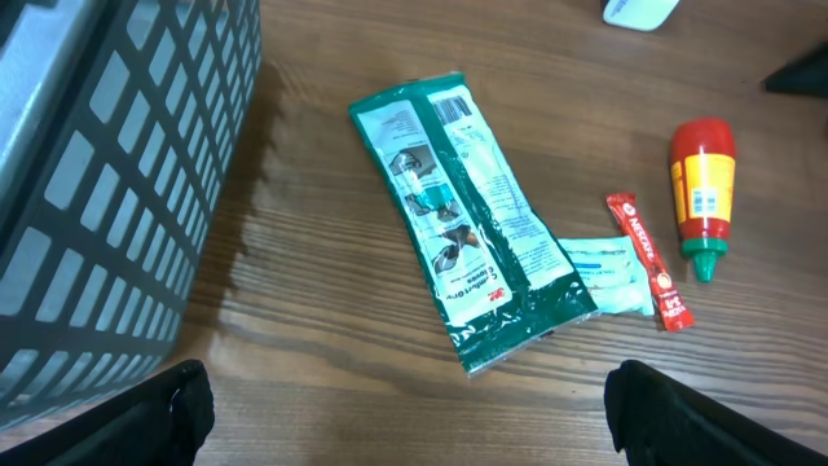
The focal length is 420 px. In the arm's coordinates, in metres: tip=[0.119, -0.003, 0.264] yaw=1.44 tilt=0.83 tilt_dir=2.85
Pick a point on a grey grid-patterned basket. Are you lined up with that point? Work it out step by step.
Grey grid-patterned basket: pixel (110, 218)
Where the gripper would land if lowered vertically: (355, 389)
Gap right in the picture: about -0.125 m
Gap up in the picture: about 0.071 m
Picture right, in the arm's axes = (cos(yaw), sin(yaw)) = (cos(1.44), sin(1.44)) = (0.130, 0.991)
Picture up, in the arm's axes = (-sin(yaw), cos(yaw)) = (-0.991, 0.130)
Move = gap right * picture right + gap up * picture up = -0.125 * (0.130, 0.991) + 0.071 * (-0.991, 0.130) = (-0.087, -0.115) m
Target = tip + move = (0.119, -0.003) + (-0.087, -0.115) = (0.032, -0.118) m
Distance to move = sqrt((-0.087)^2 + (-0.115)^2) = 0.144 m
Lined up (within 0.02 m)? 0.144 >= 0.02, so no
